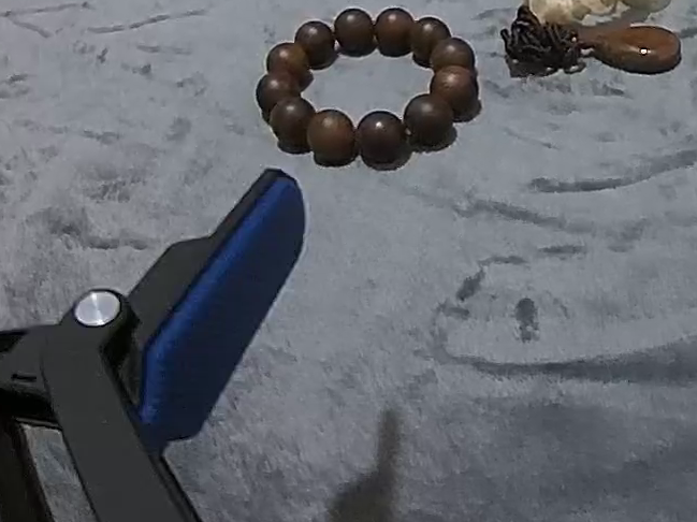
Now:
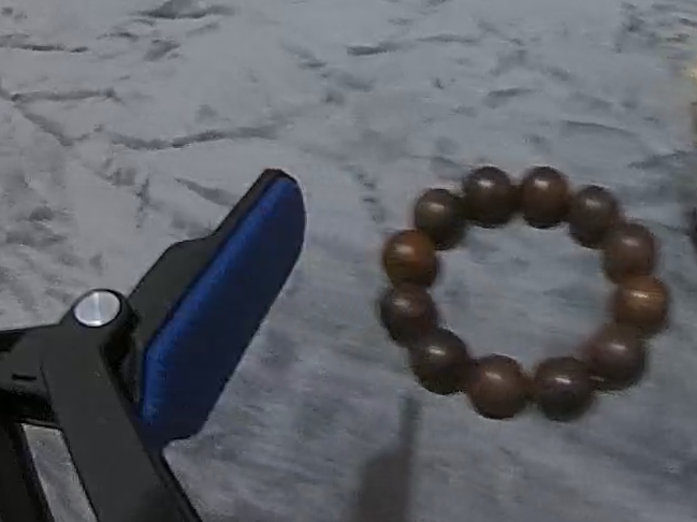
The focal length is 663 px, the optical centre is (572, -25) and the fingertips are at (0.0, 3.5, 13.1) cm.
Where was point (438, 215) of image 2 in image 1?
[313, 37]
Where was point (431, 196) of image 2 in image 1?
[309, 25]
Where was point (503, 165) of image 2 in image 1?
[366, 10]
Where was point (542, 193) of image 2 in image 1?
[391, 24]
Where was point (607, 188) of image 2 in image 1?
[442, 21]
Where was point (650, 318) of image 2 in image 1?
[458, 96]
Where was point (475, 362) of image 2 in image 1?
[316, 114]
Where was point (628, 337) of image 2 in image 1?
[437, 104]
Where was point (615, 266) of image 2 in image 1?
[437, 65]
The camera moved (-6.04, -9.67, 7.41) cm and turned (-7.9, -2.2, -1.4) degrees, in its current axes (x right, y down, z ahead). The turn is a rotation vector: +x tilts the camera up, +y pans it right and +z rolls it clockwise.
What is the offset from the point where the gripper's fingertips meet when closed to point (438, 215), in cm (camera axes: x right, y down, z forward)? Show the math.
Same point in image 1: (313, 37)
Lens distortion: large, but it has little effect on this depth
Corrected for the turn = (313, 37) rotated by (7.9, 2.2, 1.4) degrees = (342, -61)
Disparity in y = -61 - 215 = -276 px
Pixels from centre = -61 - (-25) = -36 px
Depth = (focal length * move down - pixels from centre * move ahead) / disparity = (663 * (-9.67) - (-36) * 7.41) / (-276) = (-6411.21 - (-266.76)) / (-276) = -6144.45 / (-276) = 22.3 cm
Right of the camera ~ -4.8 cm
Down from the camera ~ 8.6 cm
From the fingertips = (right, down, depth) - fingertips = (-4.8, 8.6, 22.3) - (0.0, 3.5, 13.1) = (-4.8, 5.1, 9.2) cm
Between the fingers? no
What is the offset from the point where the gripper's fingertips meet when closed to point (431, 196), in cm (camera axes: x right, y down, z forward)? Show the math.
Same point in image 1: (309, 25)
Lens distortion: large, but it has little effect on this depth
Corrected for the turn = (309, 25) rotated by (7.9, 2.2, 1.4) degrees = (338, -73)
Disparity in y = -73 - 196 = -269 px
Pixels from centre = -73 - (-25) = -48 px
Depth = (focal length * move down - pixels from centre * move ahead) / disparity = (663 * (-9.67) - (-48) * 7.41) / (-269) = (-6411.21 - (-355.68)) / (-269) = -6055.53 / (-269) = 22.5 cm
Right of the camera ~ -5.1 cm
Down from the camera ~ 7.9 cm
From the fingertips = (right, down, depth) - fingertips = (-5.1, 7.9, 22.5) - (0.0, 3.5, 13.1) = (-5.1, 4.4, 9.4) cm
Between the fingers? no
